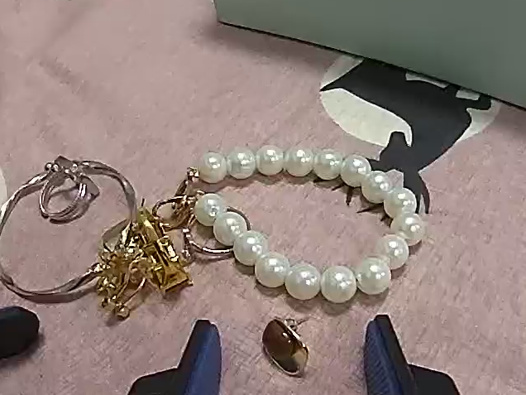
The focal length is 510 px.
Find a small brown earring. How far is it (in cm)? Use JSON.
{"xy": [284, 348], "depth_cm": 12.0}
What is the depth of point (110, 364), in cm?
12.2
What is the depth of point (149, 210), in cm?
15.3
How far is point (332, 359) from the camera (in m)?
0.121
